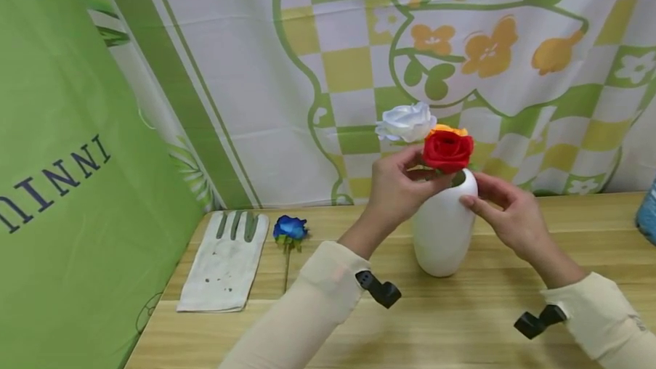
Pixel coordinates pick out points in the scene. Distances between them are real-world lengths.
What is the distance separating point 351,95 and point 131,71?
1.254 feet

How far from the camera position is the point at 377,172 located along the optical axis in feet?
1.357

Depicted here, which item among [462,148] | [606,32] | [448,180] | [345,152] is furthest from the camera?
[345,152]

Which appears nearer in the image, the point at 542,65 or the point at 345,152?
the point at 542,65

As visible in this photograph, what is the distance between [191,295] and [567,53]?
75.3 cm

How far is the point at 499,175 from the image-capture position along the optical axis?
2.176 feet

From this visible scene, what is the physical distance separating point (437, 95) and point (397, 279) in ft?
1.165

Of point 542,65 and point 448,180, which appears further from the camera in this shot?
point 542,65

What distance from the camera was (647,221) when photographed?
576 mm

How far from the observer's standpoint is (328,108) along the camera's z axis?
0.586 metres

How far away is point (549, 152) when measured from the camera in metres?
0.636

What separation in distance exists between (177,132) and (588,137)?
2.543ft

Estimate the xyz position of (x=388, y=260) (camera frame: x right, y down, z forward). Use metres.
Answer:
(0.113, 0.157, 0.649)

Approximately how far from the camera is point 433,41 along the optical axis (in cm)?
48.8

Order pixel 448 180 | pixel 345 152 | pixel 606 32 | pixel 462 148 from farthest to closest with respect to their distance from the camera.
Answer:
pixel 345 152 > pixel 606 32 > pixel 448 180 > pixel 462 148

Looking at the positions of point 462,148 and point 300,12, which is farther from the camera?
point 300,12

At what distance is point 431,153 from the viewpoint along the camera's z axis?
1.222 feet

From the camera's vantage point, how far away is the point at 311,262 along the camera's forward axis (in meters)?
0.399

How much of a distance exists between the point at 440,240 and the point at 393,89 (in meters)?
0.269

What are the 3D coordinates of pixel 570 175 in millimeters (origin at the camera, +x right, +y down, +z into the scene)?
(487, -19, 670)

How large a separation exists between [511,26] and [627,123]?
0.309 meters

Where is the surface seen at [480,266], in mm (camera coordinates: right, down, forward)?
(271, 162, 605)

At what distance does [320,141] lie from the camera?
65.3 cm
